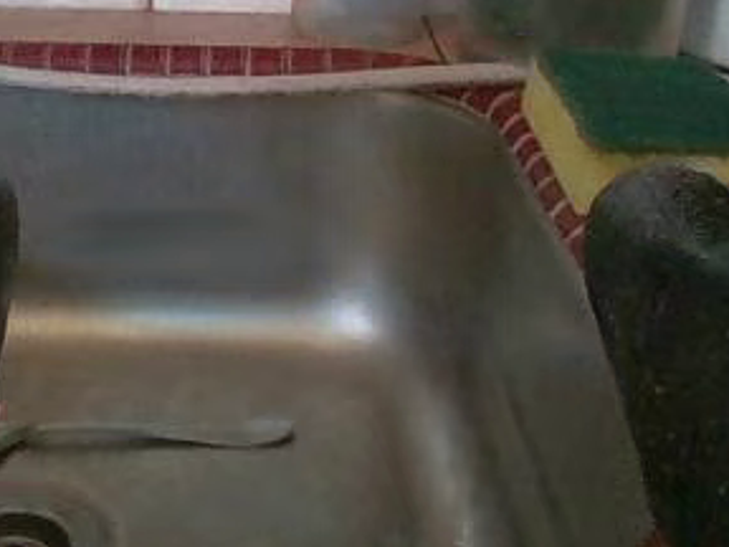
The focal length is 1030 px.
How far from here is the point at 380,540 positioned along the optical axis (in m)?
0.44

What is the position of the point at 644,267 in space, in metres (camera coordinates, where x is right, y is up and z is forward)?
(0.024, 0.001, 0.095)

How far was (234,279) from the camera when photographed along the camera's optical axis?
20.49 inches

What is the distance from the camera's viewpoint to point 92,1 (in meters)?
0.53

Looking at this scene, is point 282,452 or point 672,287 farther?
point 282,452

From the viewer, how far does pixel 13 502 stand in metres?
0.44

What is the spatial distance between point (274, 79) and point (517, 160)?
0.12 meters

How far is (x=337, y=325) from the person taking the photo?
1.713 ft

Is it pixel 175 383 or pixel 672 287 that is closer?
pixel 672 287

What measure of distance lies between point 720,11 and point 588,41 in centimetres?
9.2

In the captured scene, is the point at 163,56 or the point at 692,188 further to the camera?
the point at 163,56

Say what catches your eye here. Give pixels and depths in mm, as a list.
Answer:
- spoon [137, 431]: 477 mm

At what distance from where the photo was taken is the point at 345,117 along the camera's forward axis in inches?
18.67

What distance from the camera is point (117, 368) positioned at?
0.51m

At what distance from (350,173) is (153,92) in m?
0.10

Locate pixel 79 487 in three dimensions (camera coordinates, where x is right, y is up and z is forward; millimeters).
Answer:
(-126, -94, 451)

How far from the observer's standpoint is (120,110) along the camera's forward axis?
0.47 metres

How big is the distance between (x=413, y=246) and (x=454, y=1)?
11.6cm
